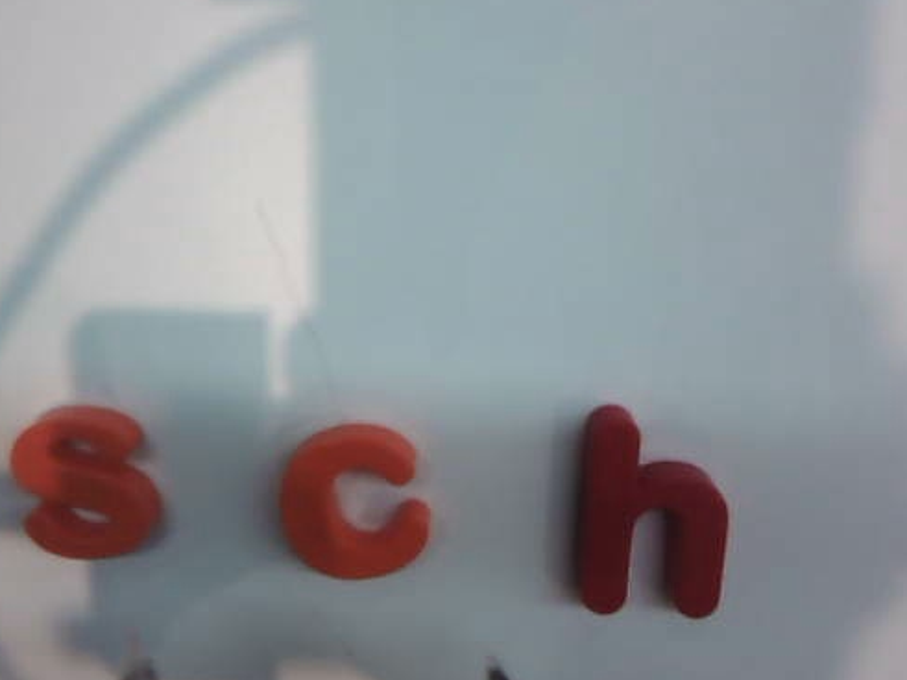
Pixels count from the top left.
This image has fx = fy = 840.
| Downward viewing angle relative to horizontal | 75° |
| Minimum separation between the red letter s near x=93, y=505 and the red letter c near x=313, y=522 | 0.019 meters |
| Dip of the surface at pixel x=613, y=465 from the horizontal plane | 9° |
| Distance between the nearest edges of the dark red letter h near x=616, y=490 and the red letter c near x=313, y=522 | 0.022 meters |
